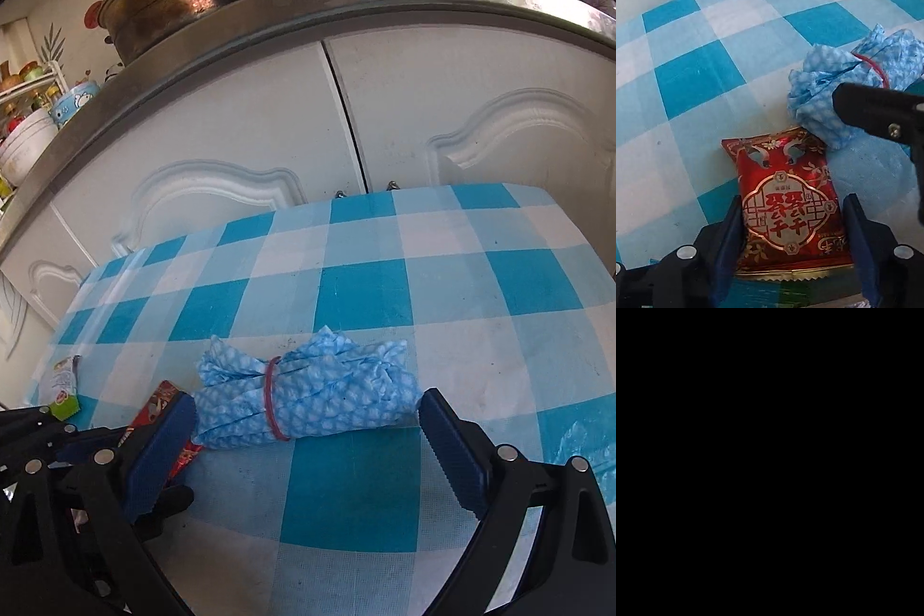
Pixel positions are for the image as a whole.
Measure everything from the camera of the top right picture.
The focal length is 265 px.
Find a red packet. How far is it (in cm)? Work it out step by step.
Pixel: (789, 198)
Edge pixels: (743, 212), (837, 197)
Size in the image = sqrt((837 - 743)^2 + (212 - 197)^2) = 95 px
Actual size ≈ 4.2 cm
Distance from the camera = focal length * actual size / size in the image = 265 * 4.2 / 95 = 11.7 cm
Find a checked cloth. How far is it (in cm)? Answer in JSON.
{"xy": [696, 78], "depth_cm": 17.4}
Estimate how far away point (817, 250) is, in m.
0.100
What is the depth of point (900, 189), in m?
0.135
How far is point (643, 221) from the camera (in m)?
0.122
